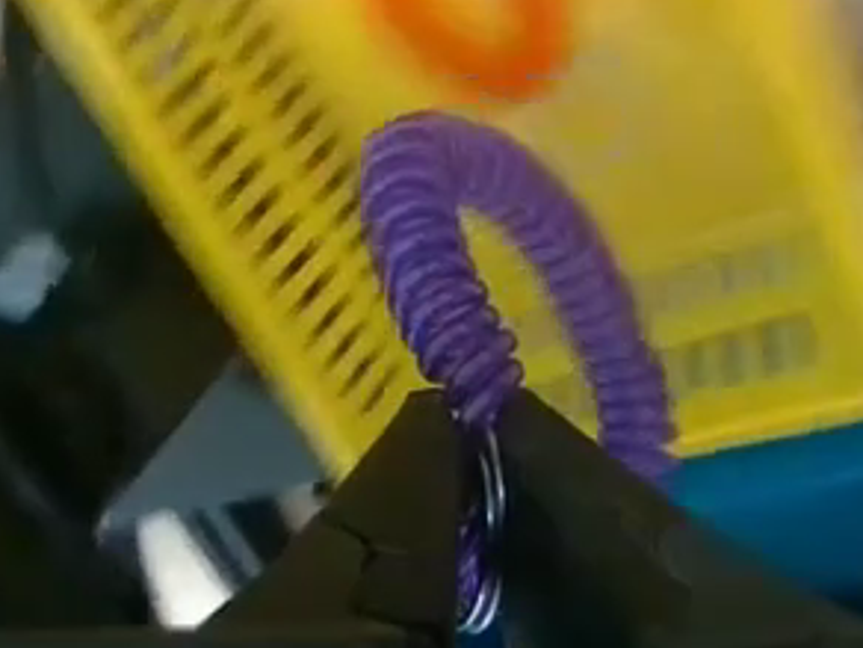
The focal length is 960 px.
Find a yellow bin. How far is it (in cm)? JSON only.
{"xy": [208, 170], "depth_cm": 19.5}
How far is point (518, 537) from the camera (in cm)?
8.4
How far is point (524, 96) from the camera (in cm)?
21.2
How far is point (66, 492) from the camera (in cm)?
18.3
